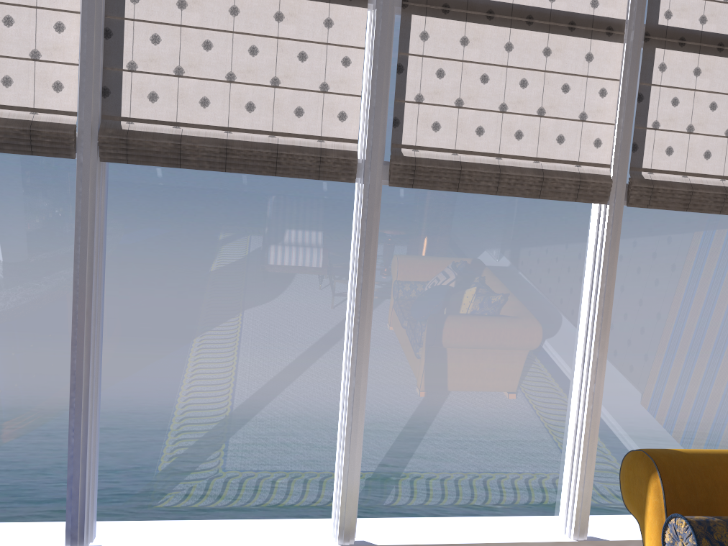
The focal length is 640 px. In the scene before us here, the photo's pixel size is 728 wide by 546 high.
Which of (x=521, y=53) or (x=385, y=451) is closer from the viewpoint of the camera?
(x=521, y=53)

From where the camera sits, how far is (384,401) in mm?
25323

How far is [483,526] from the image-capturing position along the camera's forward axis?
9.26 meters

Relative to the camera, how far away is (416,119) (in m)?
3.62

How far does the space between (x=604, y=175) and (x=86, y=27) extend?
117 inches

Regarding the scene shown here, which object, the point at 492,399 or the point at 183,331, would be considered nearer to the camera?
the point at 183,331

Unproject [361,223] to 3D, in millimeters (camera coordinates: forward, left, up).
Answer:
(3606, 14, 280)

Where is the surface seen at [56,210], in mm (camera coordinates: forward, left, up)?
(23328, 11112, 2259)

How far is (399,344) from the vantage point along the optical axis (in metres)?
25.7

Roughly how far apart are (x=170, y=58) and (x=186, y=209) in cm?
2253

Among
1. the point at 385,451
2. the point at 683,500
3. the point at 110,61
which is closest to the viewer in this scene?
the point at 683,500

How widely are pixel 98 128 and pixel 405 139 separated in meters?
1.64

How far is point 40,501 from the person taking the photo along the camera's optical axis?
22.0 m

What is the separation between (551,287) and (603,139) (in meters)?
23.8

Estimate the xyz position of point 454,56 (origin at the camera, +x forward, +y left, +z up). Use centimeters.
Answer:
(362, -51, 123)

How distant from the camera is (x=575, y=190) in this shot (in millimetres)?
3775

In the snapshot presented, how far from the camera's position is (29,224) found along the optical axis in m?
22.9

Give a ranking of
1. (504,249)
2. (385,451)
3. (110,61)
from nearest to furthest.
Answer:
1. (110,61)
2. (385,451)
3. (504,249)

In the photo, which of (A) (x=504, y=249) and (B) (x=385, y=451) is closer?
(B) (x=385, y=451)

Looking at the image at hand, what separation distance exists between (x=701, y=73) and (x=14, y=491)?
24.2m

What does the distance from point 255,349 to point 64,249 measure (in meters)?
7.66

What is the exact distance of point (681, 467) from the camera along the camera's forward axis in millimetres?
2340

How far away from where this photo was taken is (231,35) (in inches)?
135
